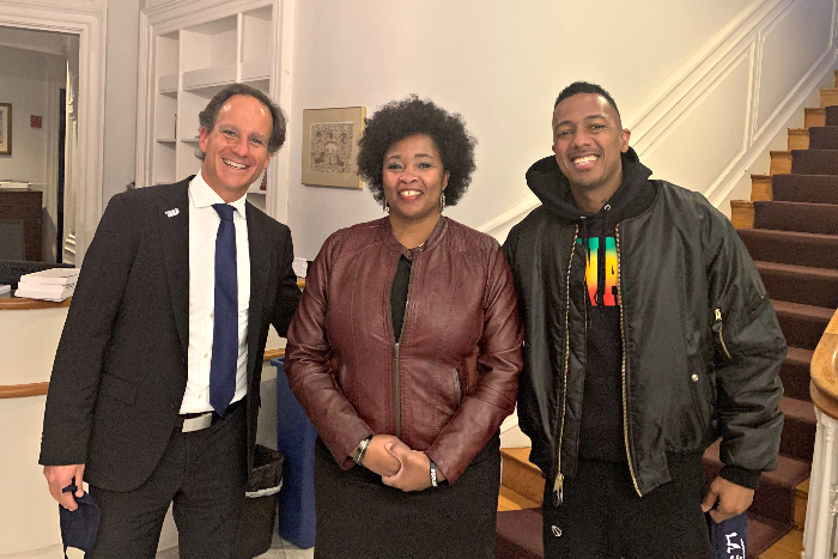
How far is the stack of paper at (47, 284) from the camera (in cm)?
261.9
